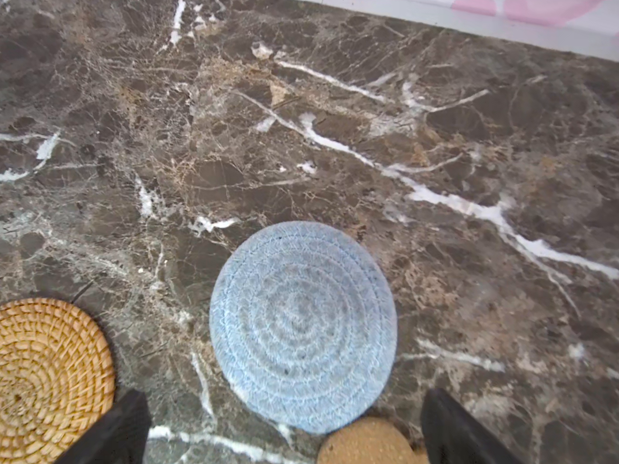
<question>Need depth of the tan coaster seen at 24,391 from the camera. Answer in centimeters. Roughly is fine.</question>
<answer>approx. 18 cm</answer>
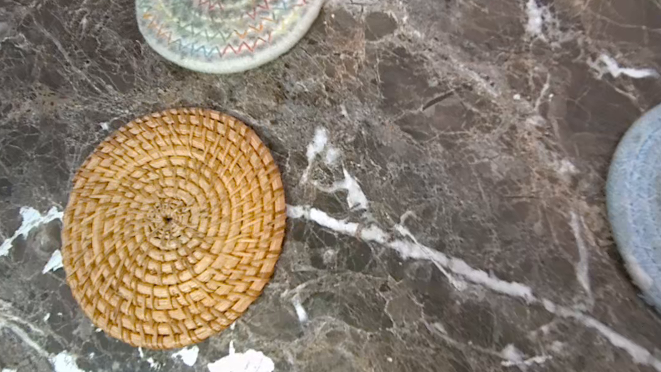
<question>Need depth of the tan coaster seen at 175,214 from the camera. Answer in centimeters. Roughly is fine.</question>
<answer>approx. 20 cm</answer>
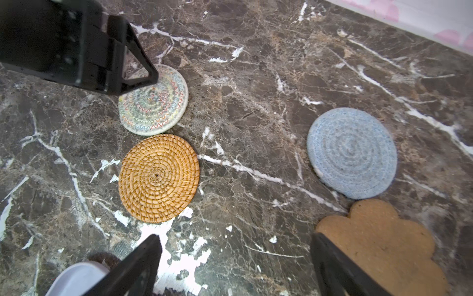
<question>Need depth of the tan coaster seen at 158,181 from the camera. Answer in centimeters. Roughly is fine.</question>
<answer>approx. 21 cm</answer>
